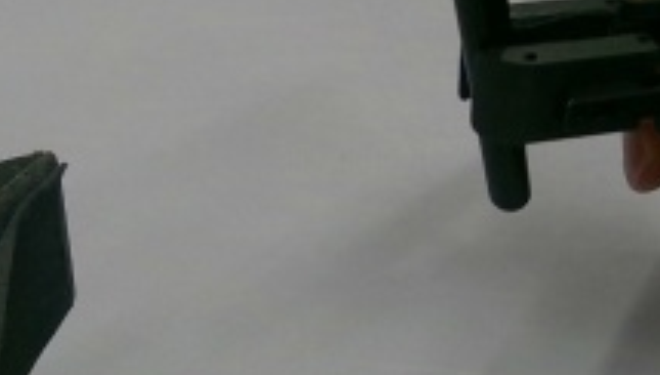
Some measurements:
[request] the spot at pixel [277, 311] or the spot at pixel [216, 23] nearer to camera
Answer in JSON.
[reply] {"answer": "spot at pixel [277, 311]"}
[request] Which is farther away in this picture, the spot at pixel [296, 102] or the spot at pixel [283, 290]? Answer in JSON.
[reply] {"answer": "spot at pixel [296, 102]"}
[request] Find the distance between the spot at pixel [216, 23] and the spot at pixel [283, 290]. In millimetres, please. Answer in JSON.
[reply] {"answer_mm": 180}
